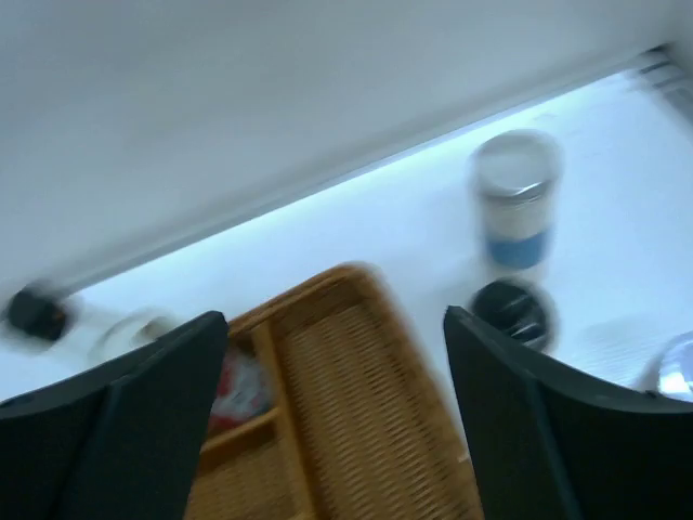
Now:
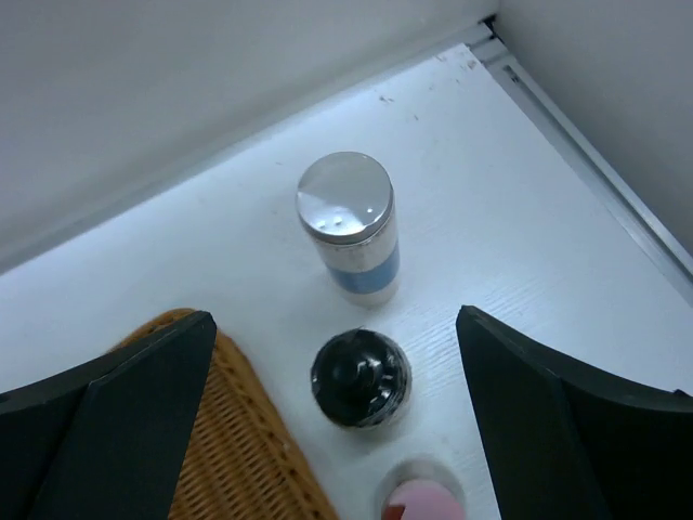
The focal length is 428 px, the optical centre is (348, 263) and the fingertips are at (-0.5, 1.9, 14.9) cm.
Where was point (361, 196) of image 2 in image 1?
[527, 167]
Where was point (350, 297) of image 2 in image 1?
[498, 275]
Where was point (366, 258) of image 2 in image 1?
[523, 224]
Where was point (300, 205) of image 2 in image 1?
[474, 171]
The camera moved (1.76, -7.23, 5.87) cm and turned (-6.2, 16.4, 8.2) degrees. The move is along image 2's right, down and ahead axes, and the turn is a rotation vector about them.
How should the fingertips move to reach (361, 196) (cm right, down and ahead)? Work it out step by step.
In image 1: (527, 167)
Lens distortion: small
Corrected for the turn = (527, 167) rotated by (6.2, -16.4, -8.2) degrees = (381, 110)
Disparity in y = 110 − 196 = -86 px
Pixels from centre = 110 − 263 = -153 px
Depth = (focal length × move down − pixels from centre × move ahead) ÷ disparity = (428 × (-7.23) − (-153) × 5.87) ÷ (-86) = (-3094.44 − (-898.11)) ÷ (-86) = -2196.33 ÷ (-86) = 25.5 cm
Right of the camera = (x − centre x) × depth ÷ focal length = (361 − 348) × 25.5 ÷ 428 = 0.8 cm
Down from the camera = (y − centre y) × depth ÷ focal length = (196 − 263) × 25.5 ÷ 428 = -4.0 cm
Offset = (right, down, depth) − fingertips = (0.8, -4.0, 25.5) − (-0.5, 1.9, 14.9) = (1.3, -5.9, 10.6) cm
If I closed now, would that point be between the fingertips? no
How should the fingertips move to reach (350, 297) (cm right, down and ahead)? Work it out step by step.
In image 1: (498, 275)
Lens distortion: small
Corrected for the turn = (498, 275) rotated by (6.2, -16.4, -8.2) degrees = (367, 217)
Disparity in y = 217 − 297 = -80 px
Pixels from centre = 217 − 263 = -46 px
Depth = (focal length × move down − pixels from centre × move ahead) ÷ disparity = (428 × (-7.23) − (-46) × 5.87) ÷ (-80) = (-3094.44 − (-270.02)) ÷ (-80) = -2824.42 ÷ (-80) = 35.3 cm
Right of the camera = (x − centre x) × depth ÷ focal length = (350 − 348) × 35.3 ÷ 428 = 0.2 cm
Down from the camera = (y − centre y) × depth ÷ focal length = (297 − 263) × 35.3 ÷ 428 = 2.8 cm
Offset = (right, down, depth) − fingertips = (0.2, 2.8, 35.3) − (-0.5, 1.9, 14.9) = (0.7, 0.9, 20.4) cm
If I closed now, would that point be between the fingertips? no
